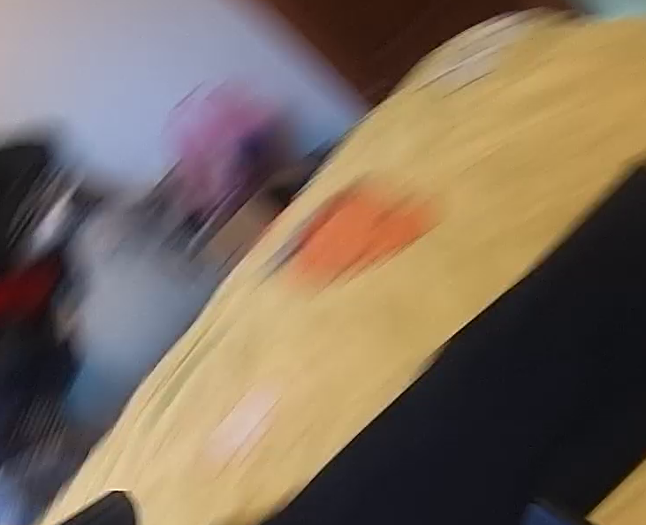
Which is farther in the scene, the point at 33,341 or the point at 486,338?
the point at 33,341

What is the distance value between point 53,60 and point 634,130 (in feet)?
6.690

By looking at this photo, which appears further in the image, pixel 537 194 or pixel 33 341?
pixel 33 341

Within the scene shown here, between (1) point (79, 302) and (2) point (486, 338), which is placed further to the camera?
(1) point (79, 302)

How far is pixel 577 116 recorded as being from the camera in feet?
1.103

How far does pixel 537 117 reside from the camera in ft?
1.204

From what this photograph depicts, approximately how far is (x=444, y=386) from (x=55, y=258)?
5.601ft

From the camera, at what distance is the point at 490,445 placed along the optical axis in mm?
236

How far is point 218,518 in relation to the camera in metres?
0.354

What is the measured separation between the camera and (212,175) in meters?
1.864

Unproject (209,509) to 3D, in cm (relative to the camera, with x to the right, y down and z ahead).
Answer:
(-6.8, 14.5, 36.8)

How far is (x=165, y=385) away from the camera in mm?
550

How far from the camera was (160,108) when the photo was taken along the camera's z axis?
6.791 ft

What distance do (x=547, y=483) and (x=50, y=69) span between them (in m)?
2.121

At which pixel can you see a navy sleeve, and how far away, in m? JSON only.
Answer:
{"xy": [566, 374], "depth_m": 0.229}

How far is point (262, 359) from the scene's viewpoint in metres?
0.442

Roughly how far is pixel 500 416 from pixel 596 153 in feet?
0.485

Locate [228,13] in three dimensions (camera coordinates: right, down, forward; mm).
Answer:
(-303, -808, 2008)
